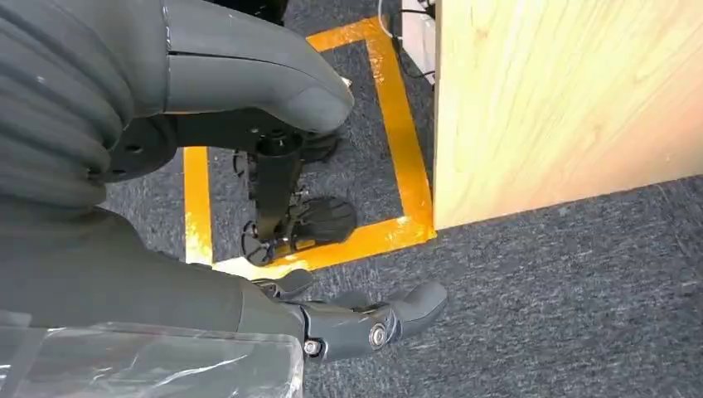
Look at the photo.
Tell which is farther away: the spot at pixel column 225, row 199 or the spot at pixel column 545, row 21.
the spot at pixel column 225, row 199

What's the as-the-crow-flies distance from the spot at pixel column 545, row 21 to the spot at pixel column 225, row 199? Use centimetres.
roughly 92.6 centimetres

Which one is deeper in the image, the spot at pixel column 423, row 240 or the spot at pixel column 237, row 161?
the spot at pixel column 237, row 161

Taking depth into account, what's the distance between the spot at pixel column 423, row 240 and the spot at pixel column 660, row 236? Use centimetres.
roughly 51.3 centimetres

